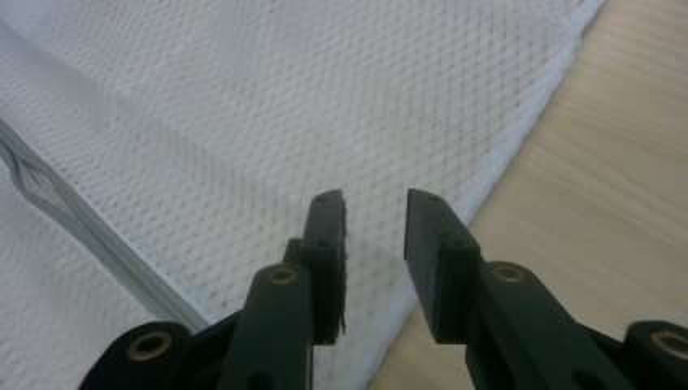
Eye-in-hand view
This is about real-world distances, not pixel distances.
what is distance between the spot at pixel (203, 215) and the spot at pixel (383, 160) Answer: 9.6 centimetres.
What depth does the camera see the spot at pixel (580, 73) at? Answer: 17.6 centimetres.
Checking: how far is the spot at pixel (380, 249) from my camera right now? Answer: 15.6 centimetres.
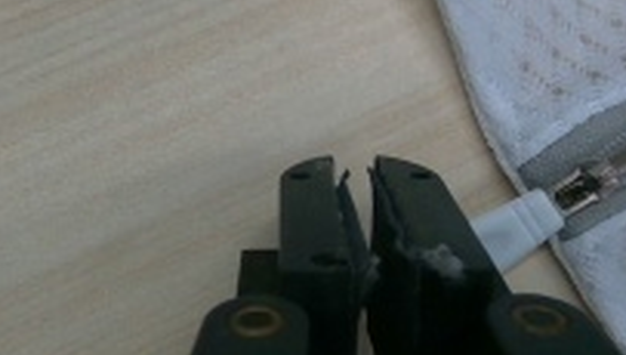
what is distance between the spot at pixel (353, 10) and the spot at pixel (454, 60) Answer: 2.1 centimetres.
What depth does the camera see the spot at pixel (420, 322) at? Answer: 7.1 centimetres.
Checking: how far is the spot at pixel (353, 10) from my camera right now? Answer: 12.6 centimetres.
